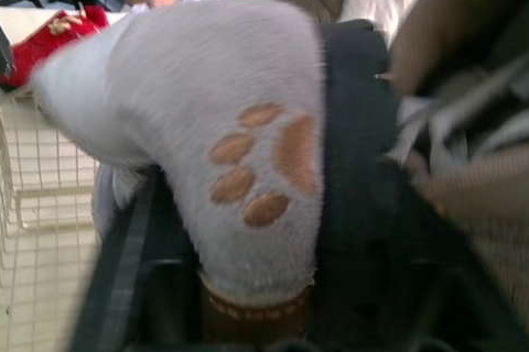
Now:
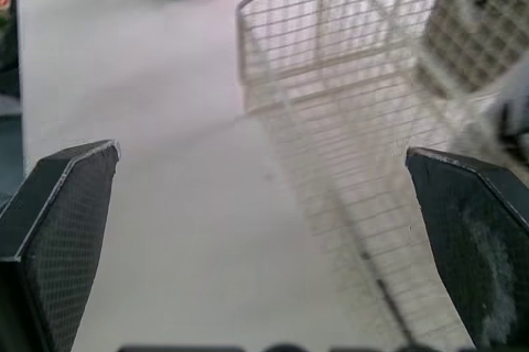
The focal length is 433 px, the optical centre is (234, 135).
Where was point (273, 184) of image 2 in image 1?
[3, 316]
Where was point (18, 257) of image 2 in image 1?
on the gripper
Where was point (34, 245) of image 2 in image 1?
on the gripper
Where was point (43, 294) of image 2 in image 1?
on the gripper
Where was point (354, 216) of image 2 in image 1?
out of view
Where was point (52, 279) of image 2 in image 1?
on the gripper
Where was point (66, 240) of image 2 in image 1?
on the gripper
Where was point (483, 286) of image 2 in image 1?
on the gripper
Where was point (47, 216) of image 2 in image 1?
on the gripper
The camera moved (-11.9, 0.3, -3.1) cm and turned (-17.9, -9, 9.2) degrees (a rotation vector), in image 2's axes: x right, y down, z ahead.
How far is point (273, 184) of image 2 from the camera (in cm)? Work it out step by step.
Same point in image 1: (3, 316)
Lens distortion: small
Without the rotation = (3, 316) rotated by (17.9, 9, -9.2) degrees = (116, 190)
Parallax in x = 116 - 273 = -157 px
Pixels from centre = 116 - 234 = -118 px
Depth = (focal length * move right - pixels from centre * move ahead) / parallax = (433 * (-11.9) - (-118) * (-3.1)) / (-157) = (-5152.7 - 365.8) / (-157) = -5518.5 / (-157) = 35.1 cm
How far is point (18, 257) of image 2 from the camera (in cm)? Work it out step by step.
Same point in image 1: it moves with the camera, so can't triangulate
Estimated depth ~ 5.9 cm
